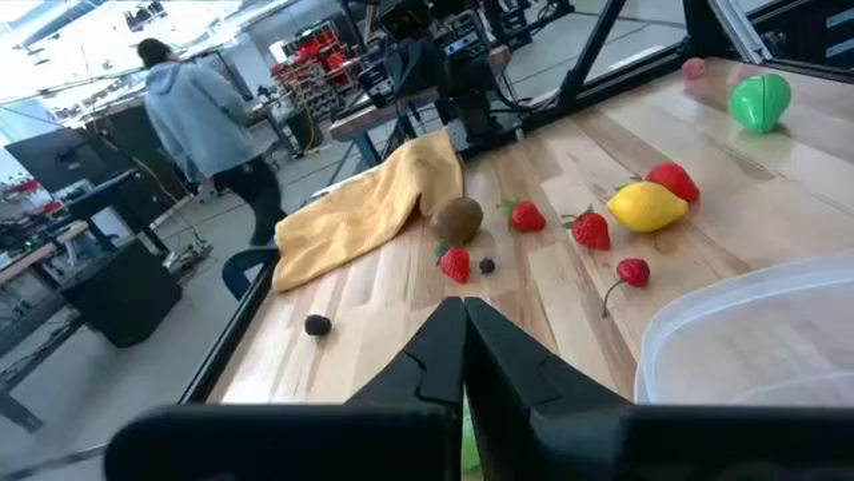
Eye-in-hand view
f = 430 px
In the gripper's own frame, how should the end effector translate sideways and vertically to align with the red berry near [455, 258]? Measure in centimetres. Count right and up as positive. 1.4, -10.5
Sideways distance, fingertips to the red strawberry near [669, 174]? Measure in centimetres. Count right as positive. 20.2
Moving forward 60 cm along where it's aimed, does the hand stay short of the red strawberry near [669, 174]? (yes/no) No
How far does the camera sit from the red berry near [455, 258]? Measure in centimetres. 43.1
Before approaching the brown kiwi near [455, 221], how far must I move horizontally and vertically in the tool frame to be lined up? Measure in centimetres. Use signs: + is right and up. 1.6, -8.6
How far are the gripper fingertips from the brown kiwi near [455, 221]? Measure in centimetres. 37.9
